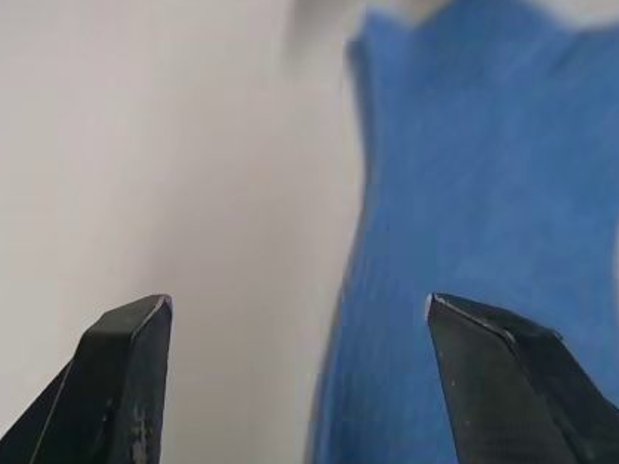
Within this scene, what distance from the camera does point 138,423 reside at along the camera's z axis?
0.070 m

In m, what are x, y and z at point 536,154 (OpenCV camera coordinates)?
(0.071, -0.024, 0.193)

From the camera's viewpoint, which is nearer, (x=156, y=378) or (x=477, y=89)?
(x=156, y=378)

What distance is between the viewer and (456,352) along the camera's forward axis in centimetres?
9.1

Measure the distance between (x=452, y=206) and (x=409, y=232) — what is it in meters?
0.017

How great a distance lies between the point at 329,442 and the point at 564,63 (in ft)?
0.503

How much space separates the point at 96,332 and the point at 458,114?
158mm

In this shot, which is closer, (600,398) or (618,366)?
(600,398)

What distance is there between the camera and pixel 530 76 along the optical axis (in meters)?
0.208

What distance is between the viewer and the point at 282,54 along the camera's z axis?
0.709ft

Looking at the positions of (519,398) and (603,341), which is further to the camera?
(603,341)

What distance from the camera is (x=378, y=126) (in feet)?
0.653

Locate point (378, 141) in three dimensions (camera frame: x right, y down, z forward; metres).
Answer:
(0.022, -0.029, 0.196)

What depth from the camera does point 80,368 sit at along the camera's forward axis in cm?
6.7

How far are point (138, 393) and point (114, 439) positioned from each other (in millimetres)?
10

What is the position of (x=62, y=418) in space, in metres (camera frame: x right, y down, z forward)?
(-0.027, 0.021, 0.062)

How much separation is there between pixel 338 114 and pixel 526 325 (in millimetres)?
134

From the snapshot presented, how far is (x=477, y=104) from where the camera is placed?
0.203 m

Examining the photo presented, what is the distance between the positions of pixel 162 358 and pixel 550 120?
0.161 metres

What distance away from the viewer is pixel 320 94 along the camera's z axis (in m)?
0.207

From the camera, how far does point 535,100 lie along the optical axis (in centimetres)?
20.3
